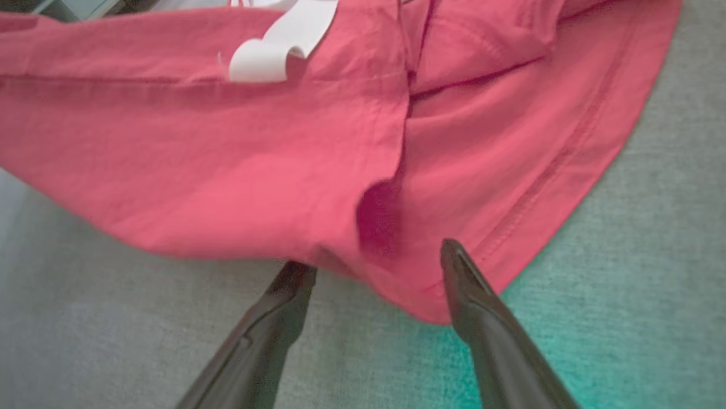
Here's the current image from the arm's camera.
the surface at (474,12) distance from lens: 5 inches
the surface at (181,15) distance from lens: 6 inches
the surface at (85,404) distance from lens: 5 inches
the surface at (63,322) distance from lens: 6 inches
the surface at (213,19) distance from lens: 6 inches
